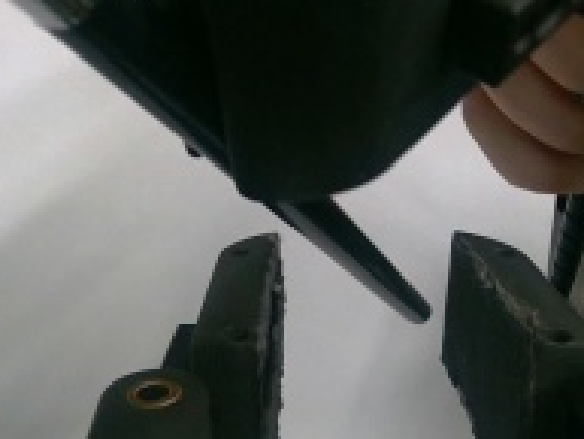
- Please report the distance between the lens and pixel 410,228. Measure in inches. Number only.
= 12.2
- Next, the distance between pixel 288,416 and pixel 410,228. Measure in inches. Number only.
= 5.0
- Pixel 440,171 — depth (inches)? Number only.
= 14.0
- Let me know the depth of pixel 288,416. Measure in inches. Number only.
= 8.5
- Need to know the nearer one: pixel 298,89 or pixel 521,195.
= pixel 298,89
